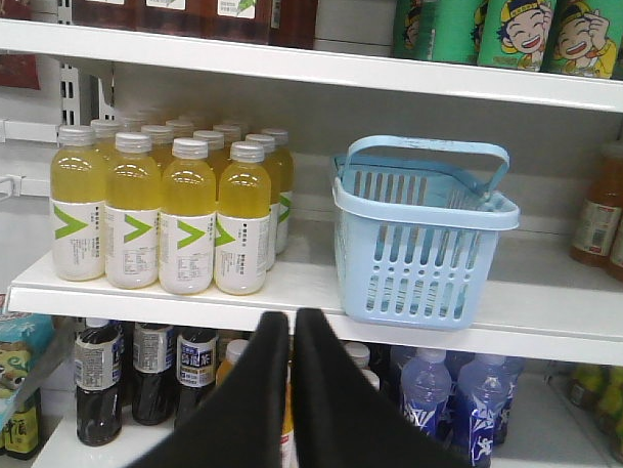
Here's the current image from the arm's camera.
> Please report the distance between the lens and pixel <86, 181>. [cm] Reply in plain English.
From where the picture was taken, pixel <86, 181> is about 57 cm away.
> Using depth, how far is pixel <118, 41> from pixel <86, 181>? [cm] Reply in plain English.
Pixel <86, 181> lies at a distance from pixel <118, 41> of about 17 cm.
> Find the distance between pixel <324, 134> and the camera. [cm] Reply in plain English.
Pixel <324, 134> sits 89 cm from the camera.
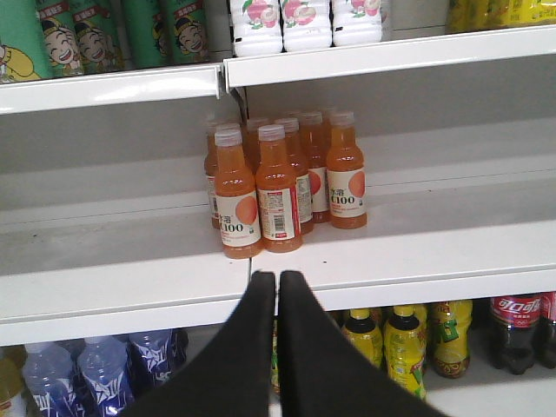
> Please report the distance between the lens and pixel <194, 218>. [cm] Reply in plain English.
From where the picture was taken, pixel <194, 218> is about 86 cm away.
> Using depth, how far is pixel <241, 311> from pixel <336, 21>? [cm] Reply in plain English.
Pixel <336, 21> lies at a distance from pixel <241, 311> of about 52 cm.
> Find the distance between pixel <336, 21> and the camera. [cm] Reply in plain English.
Pixel <336, 21> sits 55 cm from the camera.
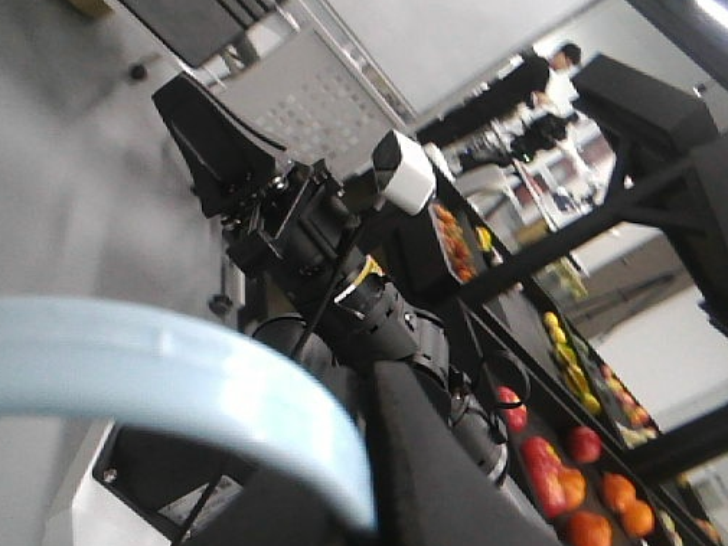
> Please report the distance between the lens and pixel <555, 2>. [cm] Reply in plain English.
From where the picture was taken, pixel <555, 2> is about 198 cm away.
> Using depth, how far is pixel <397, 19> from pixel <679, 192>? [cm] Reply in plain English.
Pixel <679, 192> lies at a distance from pixel <397, 19> of about 92 cm.
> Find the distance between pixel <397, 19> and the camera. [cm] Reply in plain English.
Pixel <397, 19> sits 194 cm from the camera.
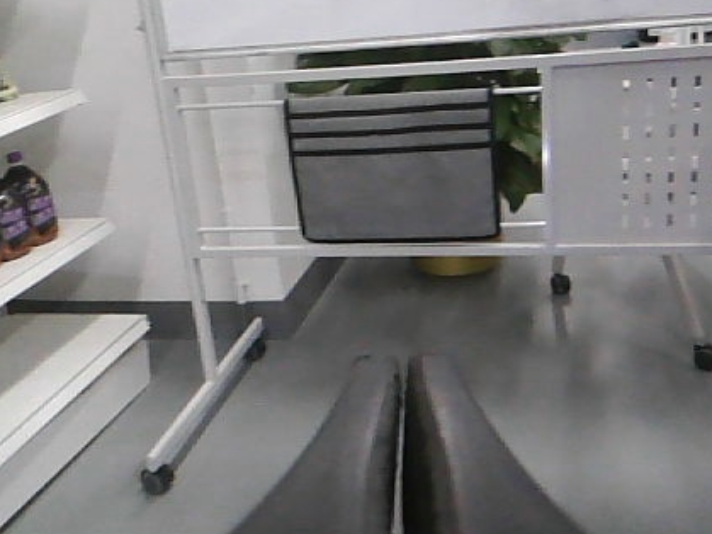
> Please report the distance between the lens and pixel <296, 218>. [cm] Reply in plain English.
From where the picture was taken, pixel <296, 218> is about 226 cm away.
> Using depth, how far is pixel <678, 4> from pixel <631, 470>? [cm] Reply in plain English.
Pixel <631, 470> lies at a distance from pixel <678, 4> of about 86 cm.
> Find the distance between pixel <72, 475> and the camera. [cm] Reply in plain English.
Pixel <72, 475> sits 183 cm from the camera.
